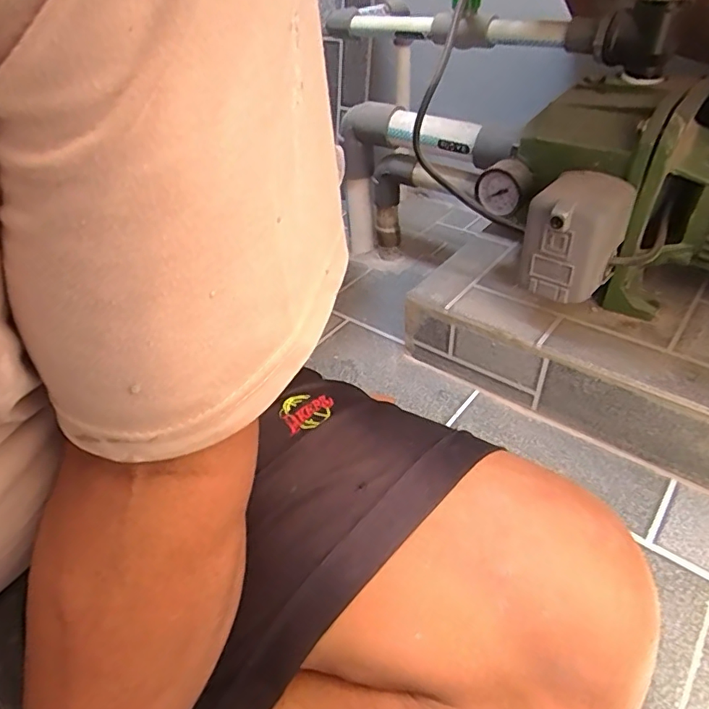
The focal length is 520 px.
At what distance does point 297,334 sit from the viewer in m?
0.217

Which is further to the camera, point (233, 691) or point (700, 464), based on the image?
point (700, 464)

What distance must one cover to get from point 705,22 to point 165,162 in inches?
25.24

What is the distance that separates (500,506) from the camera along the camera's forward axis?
0.255 metres

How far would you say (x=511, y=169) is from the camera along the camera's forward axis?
49.8 centimetres

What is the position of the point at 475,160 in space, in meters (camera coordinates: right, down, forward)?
(0.140, -0.224, 0.606)

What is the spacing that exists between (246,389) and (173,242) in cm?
7.2

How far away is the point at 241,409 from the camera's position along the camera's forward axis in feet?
0.661

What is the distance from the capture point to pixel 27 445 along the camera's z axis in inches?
9.02

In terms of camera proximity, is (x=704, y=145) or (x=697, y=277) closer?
(x=704, y=145)

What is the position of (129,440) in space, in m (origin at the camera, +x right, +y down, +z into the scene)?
(-0.082, 0.031, 0.188)

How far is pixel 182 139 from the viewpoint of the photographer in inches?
5.11

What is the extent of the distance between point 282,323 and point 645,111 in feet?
1.360

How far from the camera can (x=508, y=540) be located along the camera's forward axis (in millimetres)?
244

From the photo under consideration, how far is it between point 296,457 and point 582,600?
0.507 ft

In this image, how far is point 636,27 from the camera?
0.468m

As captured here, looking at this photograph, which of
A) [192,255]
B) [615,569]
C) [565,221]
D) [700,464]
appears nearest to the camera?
[192,255]

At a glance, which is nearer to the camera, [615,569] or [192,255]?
[192,255]

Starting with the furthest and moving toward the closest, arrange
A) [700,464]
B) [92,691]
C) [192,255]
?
[700,464] > [92,691] > [192,255]

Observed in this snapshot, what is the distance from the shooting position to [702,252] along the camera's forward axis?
47.8cm

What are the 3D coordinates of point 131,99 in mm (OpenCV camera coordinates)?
(-50, -57, 117)

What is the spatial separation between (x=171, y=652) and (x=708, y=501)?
46.0 centimetres

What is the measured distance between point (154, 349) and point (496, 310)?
43.4cm
